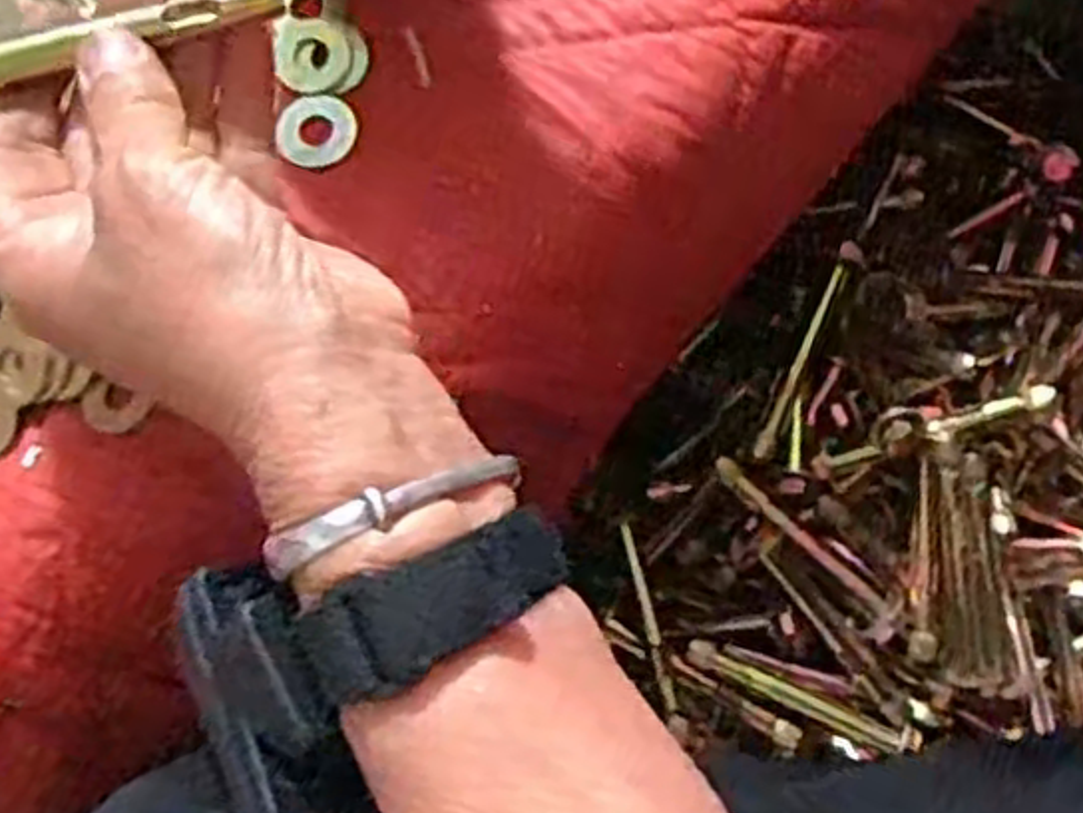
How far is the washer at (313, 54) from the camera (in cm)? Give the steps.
Edge pixels: (272, 54), (355, 54)
True size ≈ 2.6 cm
Size in pixels = 355 − 272 = 83 px
Focal length ≈ 1240 px
Distance from the camera = focal length × true size / size in pixels = 1240 × 2.6 / 83 = 38.8 cm
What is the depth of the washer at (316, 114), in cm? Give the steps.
Edge pixels: (274, 132), (358, 132)
True size ≈ 2.6 cm
Size in pixels = 358 − 274 = 84 px
Distance from the camera = focal length × true size / size in pixels = 1240 × 2.6 / 84 = 38.4 cm
